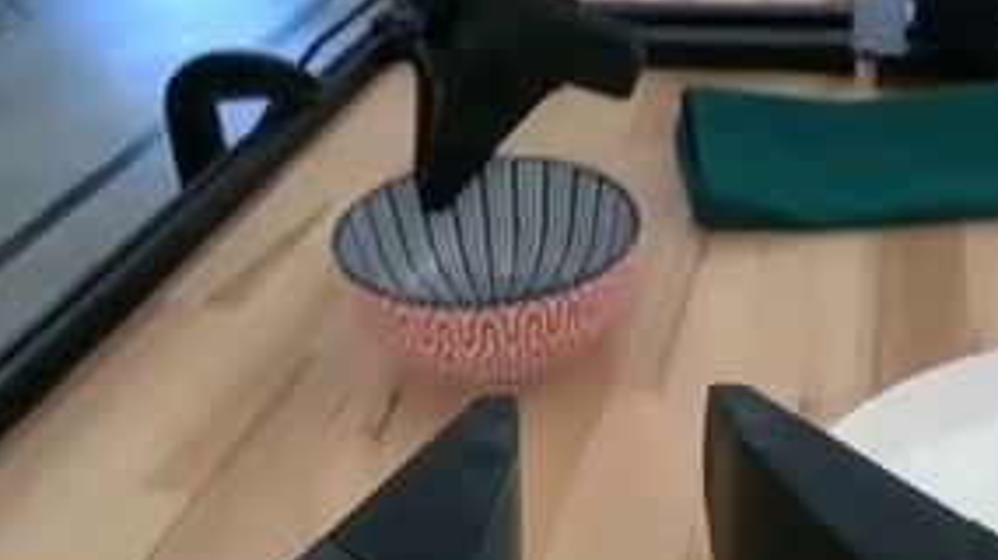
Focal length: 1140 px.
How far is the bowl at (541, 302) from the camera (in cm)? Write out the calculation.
Real size ≈ 11.1 cm
Edges: (341, 271), (628, 271)
Apparent size = 628 - 341 = 287 px
Distance from the camera = focal length × real size / apparent size = 1140 × 11.1 / 287 = 44.1 cm
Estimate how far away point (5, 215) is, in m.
2.42
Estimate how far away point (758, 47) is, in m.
0.70
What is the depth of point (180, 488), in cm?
40.9
